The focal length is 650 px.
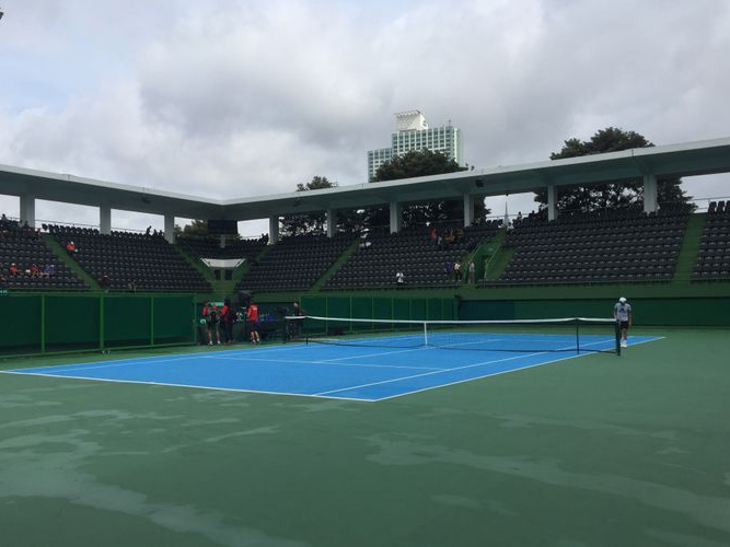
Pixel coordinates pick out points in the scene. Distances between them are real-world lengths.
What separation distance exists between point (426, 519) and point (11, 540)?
2765mm

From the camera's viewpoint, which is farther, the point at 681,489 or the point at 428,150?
the point at 428,150

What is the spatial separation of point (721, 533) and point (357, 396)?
675 cm

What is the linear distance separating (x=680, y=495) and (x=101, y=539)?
14.0 feet

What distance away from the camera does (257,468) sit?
6.08 m

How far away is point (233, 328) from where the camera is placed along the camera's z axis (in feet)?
85.0

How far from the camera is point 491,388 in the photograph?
37.0 feet

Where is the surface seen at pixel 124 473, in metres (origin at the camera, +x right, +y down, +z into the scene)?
(-2.20, 1.82, 6.00)

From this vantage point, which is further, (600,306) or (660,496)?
(600,306)

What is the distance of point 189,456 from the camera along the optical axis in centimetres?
660

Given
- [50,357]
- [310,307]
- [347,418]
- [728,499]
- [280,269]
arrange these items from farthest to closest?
[280,269], [310,307], [50,357], [347,418], [728,499]

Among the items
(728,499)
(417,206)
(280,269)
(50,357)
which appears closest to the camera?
(728,499)

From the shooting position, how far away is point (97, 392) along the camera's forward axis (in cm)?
1162

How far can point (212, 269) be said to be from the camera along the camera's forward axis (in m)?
49.0

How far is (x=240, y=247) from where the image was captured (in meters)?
52.7

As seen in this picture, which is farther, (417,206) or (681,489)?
(417,206)

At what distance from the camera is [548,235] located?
136 feet

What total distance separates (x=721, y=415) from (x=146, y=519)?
721cm

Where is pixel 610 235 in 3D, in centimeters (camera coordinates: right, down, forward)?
(1460, -225, 3884)

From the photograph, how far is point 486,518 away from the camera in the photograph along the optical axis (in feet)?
15.2

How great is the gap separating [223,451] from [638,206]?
4327 cm

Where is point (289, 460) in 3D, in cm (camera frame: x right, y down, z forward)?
(-74, 182, 639)

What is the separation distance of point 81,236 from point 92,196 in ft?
10.9
